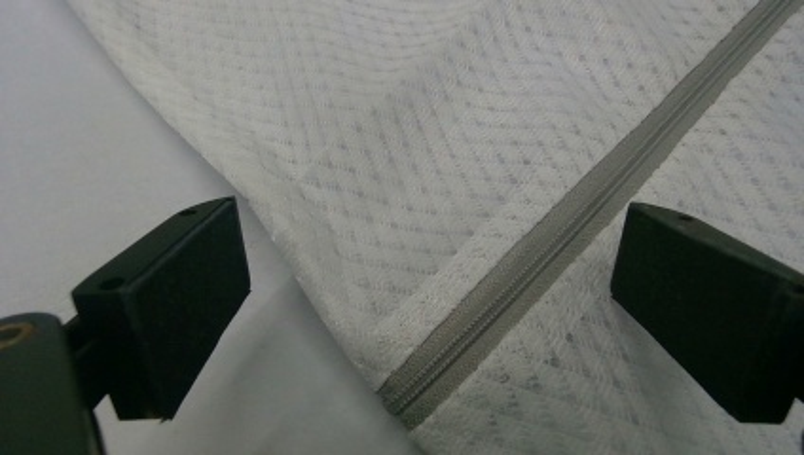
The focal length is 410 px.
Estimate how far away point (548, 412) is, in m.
0.109
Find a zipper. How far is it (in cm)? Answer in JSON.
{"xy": [529, 275], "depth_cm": 12.1}
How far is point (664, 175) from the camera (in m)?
0.133
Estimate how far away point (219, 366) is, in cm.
11.5
